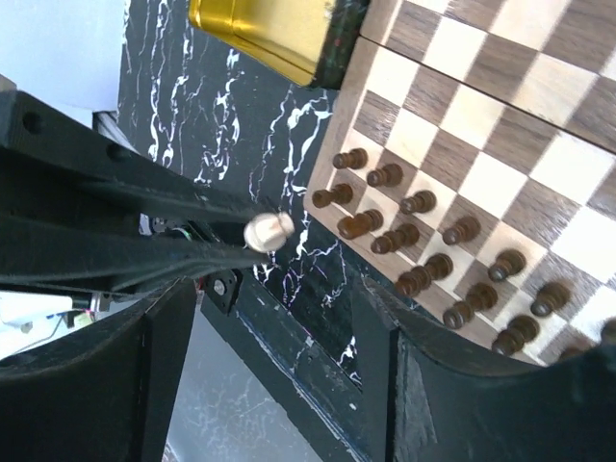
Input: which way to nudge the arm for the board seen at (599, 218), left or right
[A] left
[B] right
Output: B
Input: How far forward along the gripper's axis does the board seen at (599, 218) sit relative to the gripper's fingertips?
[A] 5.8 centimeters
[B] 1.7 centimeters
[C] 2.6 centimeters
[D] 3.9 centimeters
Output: A
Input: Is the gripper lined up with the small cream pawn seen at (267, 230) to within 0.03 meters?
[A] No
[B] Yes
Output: B
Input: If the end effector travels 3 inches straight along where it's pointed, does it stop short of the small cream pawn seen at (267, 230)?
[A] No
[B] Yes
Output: A
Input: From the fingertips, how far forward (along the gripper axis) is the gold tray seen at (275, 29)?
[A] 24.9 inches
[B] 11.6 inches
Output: B
